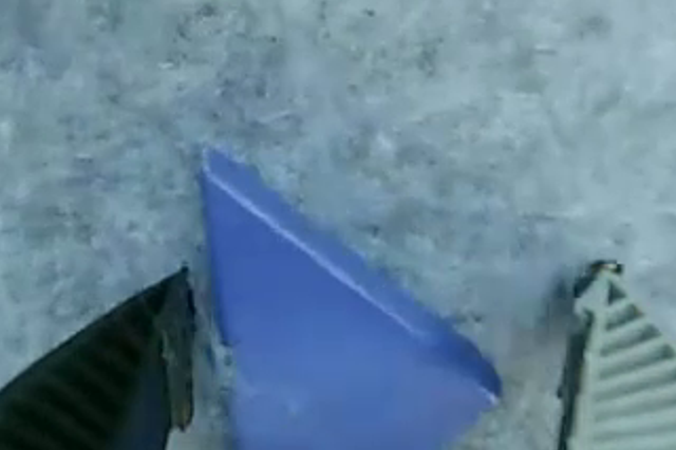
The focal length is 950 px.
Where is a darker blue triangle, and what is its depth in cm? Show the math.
Position in the image: (355, 383)
Edges: (232, 383), (476, 349)
Span in the image = √((476 − 232)² + (383 − 349)²) = 246 px
Actual span ≈ 3.1 cm
Depth = focal length × actual span / span in the image = 950 × 3.1 / 246 = 12.0 cm
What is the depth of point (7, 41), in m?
0.112
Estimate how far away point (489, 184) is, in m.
0.117
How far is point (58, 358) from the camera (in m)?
0.106
